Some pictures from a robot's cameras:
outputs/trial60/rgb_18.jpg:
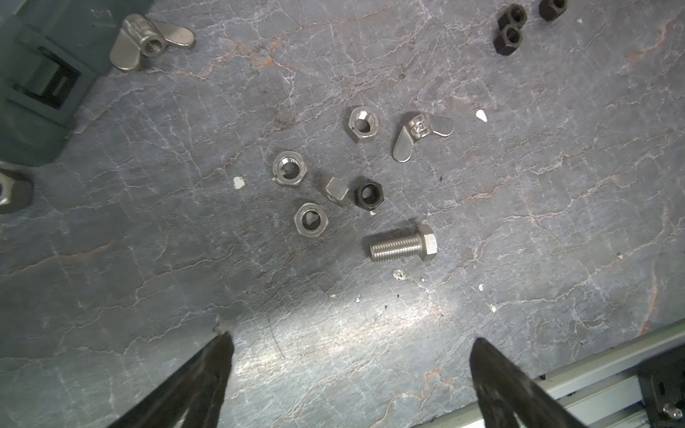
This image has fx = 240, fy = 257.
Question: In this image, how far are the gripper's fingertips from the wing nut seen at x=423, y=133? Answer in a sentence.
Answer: From the fingertips, the distance to the wing nut seen at x=423, y=133 comes to 16.2 cm.

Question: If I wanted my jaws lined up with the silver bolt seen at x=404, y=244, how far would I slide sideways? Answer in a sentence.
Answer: The side-to-side move that centers the gripper on the silver bolt seen at x=404, y=244 is 4.4 cm to the right.

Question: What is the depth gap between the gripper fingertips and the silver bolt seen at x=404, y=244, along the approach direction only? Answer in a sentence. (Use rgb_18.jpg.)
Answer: Only counting the approach direction, the silver bolt seen at x=404, y=244 is forward of the fingertip plane by 9.3 cm.

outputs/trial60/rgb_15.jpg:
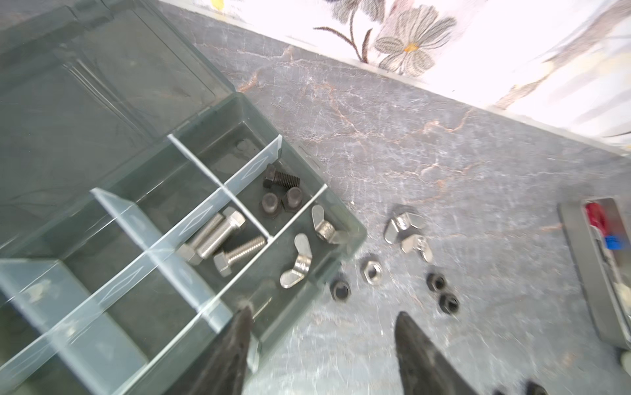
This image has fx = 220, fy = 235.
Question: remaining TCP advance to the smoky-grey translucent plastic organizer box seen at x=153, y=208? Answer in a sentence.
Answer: Only counting the approach direction, the smoky-grey translucent plastic organizer box seen at x=153, y=208 is forward of the fingertip plane by 13.9 cm.

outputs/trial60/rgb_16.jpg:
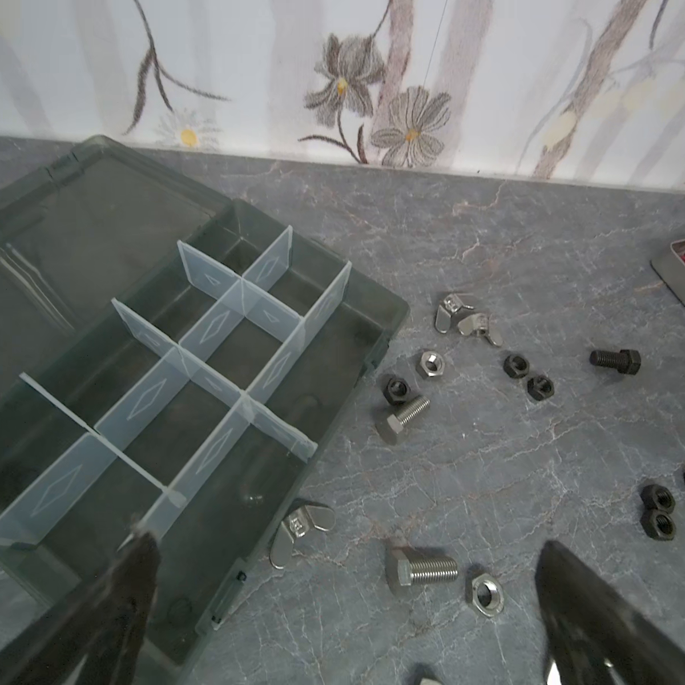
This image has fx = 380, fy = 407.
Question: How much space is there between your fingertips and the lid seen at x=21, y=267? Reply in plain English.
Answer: Distance from the fingertips to the lid seen at x=21, y=267: 40.9 cm.

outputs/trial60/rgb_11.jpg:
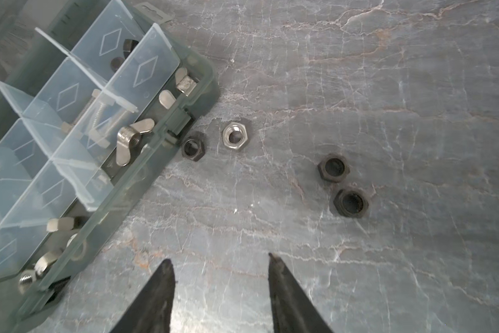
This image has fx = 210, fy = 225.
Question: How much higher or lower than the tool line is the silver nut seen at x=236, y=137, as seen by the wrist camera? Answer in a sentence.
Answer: Viewed through the wrist-mounted camera, the silver nut seen at x=236, y=137 is displaced vertically from the gripper's boresight by 0.3 cm up.

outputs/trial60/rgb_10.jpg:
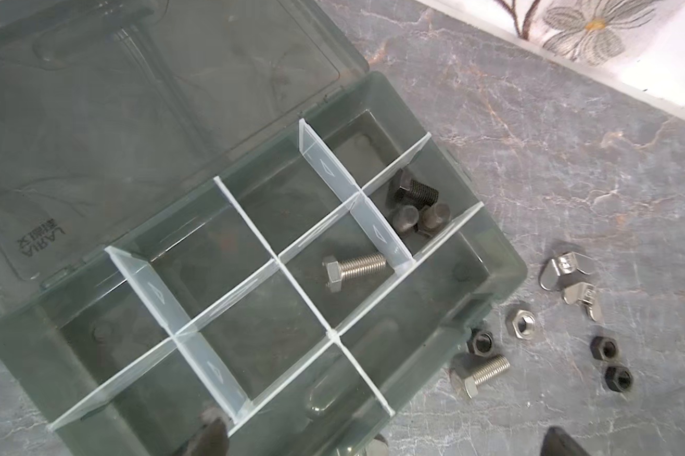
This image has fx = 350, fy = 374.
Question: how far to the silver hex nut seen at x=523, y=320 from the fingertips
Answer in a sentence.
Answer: The Euclidean distance from the gripper fingertips to the silver hex nut seen at x=523, y=320 is 26.1 cm.

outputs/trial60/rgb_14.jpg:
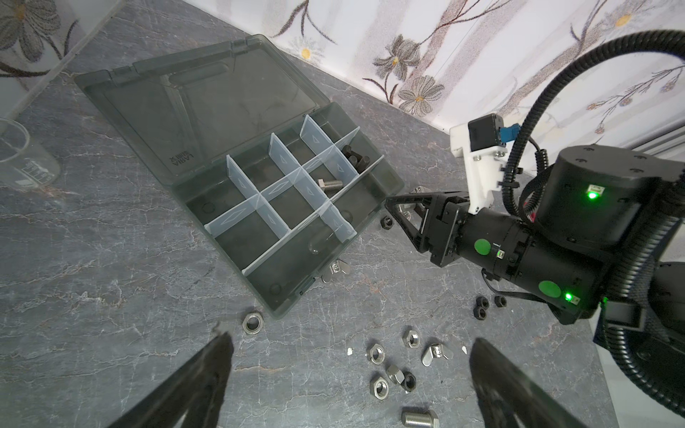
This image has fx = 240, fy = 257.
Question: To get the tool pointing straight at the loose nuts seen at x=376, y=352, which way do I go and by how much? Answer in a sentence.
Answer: To face the loose nuts seen at x=376, y=352 head-on, the hand should translate 4.2 cm to the right and 24.8 cm down.

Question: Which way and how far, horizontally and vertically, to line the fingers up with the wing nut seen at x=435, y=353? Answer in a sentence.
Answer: The horizontal and vertical correction to target the wing nut seen at x=435, y=353 is 13.9 cm to the right and 27.5 cm down.

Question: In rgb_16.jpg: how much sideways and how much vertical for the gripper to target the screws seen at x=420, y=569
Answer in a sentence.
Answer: To center the screws seen at x=420, y=569 on the tool axis, the gripper moves 5.7 cm to the right and 17.2 cm down.

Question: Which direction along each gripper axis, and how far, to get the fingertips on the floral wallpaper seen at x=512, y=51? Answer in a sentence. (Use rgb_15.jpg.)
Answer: The move that takes the tool tip to the floral wallpaper seen at x=512, y=51, in its own frame, is 28.2 cm to the right, 11.9 cm up and 31.2 cm forward.

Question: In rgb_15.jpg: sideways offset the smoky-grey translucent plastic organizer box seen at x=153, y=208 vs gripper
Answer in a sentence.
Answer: Taken left-right from the claw, the smoky-grey translucent plastic organizer box seen at x=153, y=208 is located 17.3 cm to the left.

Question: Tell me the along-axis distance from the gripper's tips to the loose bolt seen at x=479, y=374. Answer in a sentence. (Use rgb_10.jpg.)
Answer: Projected onto the approach axis, the distance from the fingertips to the loose bolt seen at x=479, y=374 comes to 14.9 cm.

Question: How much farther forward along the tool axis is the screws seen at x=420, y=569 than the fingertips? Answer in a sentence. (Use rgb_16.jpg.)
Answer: Projected onto the approach axis, the distance from the fingertips to the screws seen at x=420, y=569 comes to 11.3 cm.

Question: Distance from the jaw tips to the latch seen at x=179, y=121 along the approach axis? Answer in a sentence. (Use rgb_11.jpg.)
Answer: The latch seen at x=179, y=121 lies ahead of the gripper tips, along the gripper axis, by 11.3 cm.

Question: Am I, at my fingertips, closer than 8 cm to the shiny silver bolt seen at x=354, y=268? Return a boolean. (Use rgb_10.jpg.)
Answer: False

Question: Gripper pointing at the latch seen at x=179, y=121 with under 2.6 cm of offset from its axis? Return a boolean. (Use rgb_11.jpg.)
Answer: False

